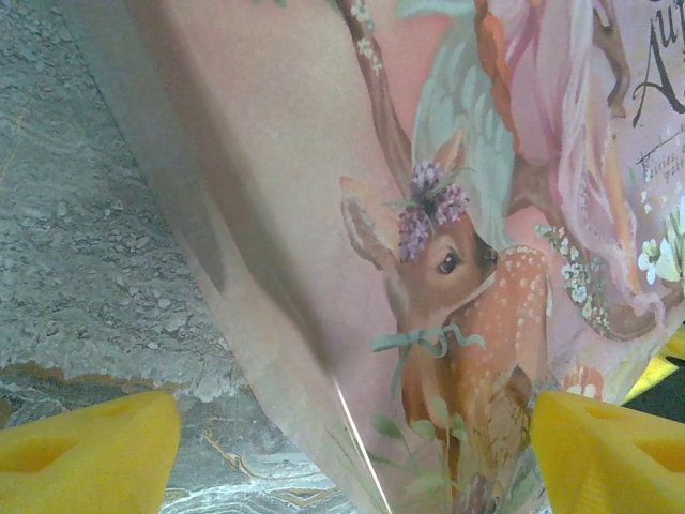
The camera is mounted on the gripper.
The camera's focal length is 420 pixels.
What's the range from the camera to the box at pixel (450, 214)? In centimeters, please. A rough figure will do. roughly 7 cm
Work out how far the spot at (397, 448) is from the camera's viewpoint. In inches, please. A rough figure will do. roughly 3 in
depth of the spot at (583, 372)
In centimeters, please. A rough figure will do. roughly 10 cm
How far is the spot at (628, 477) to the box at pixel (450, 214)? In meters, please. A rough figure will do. roughly 0.05 m
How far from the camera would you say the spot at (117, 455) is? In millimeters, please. roughly 71 mm
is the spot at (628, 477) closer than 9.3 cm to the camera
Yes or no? yes
